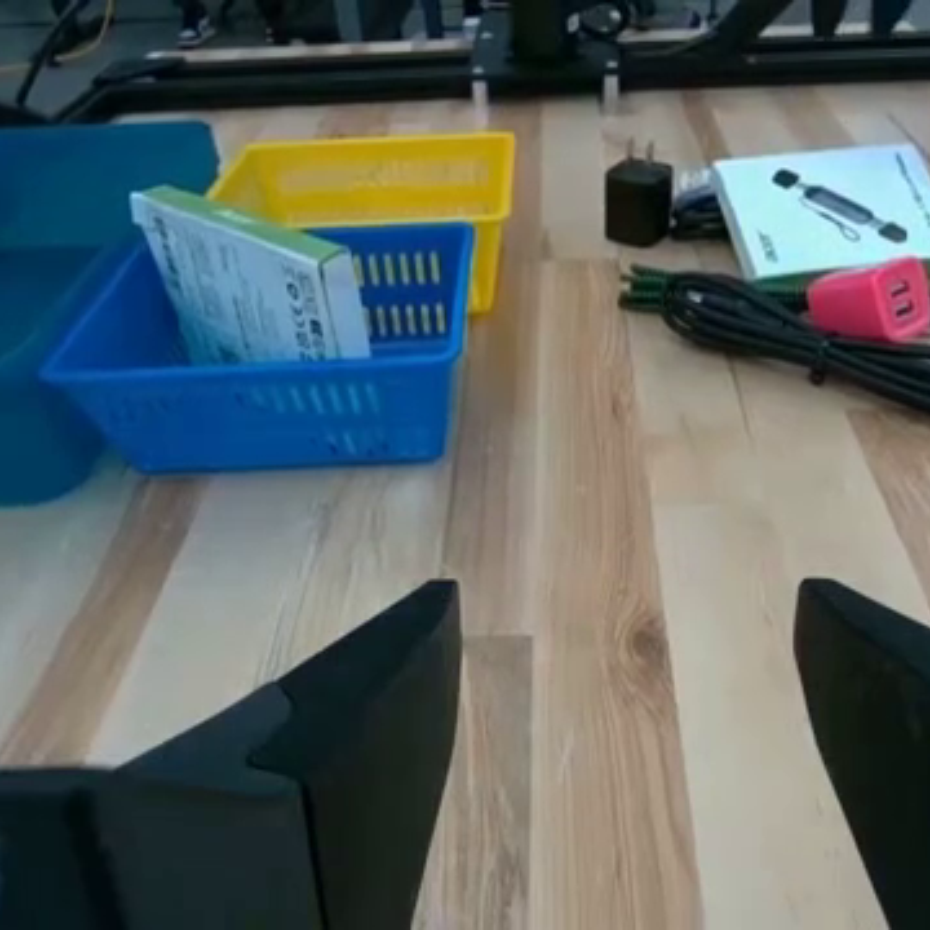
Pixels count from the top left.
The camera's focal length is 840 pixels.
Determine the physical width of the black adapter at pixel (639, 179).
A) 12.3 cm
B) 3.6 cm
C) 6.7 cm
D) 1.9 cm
B) 3.6 cm
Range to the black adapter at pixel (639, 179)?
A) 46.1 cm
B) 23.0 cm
A) 46.1 cm
